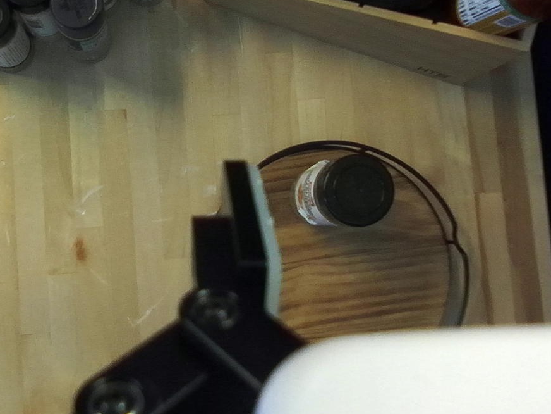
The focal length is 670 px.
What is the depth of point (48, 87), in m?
0.648
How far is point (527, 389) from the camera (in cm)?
7.3
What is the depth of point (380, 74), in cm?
66.0
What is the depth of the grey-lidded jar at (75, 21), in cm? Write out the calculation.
Physical size ≈ 3.8 cm
Endpoints: (58, 25), (104, 16)
Size in the image = √((104 − 58)² + (25 − 16)²) = 47 px
Depth = focal length × physical size / size in the image = 670 × 3.8 / 47 = 54.2 cm
